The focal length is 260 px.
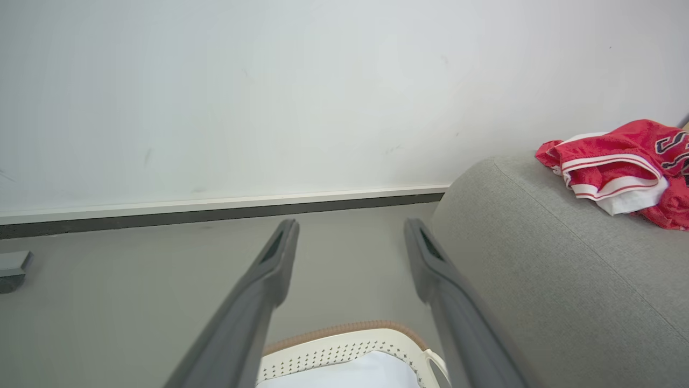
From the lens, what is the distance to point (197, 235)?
0.66 m

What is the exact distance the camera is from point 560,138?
902mm

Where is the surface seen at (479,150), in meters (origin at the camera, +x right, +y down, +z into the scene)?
(0.429, -0.176, 0.825)

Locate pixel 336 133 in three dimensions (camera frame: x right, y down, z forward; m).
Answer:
(-0.019, -0.175, 0.637)

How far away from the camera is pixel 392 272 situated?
67.0 cm

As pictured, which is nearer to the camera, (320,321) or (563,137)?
(320,321)

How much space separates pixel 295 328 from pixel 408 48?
630 mm

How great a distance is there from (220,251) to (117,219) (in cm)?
25.1

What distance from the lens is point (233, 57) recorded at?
471 mm

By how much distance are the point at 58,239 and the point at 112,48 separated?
0.47 m

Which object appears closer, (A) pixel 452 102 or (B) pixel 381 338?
(B) pixel 381 338

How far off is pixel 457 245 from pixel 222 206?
56.6 cm

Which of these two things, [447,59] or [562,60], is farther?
[562,60]

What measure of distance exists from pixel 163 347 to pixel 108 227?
0.35m

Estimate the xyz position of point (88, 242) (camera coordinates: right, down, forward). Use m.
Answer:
(-0.592, 0.085, 0.581)

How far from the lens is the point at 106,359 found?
0.43 meters

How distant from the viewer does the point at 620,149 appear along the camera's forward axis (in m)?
0.38

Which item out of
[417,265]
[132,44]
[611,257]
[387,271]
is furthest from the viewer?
[387,271]

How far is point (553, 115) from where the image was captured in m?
0.81

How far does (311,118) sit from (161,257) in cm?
46.9

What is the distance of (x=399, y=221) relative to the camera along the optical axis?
819 mm

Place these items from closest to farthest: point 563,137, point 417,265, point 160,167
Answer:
point 417,265 < point 160,167 < point 563,137

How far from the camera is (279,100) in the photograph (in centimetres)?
54.6
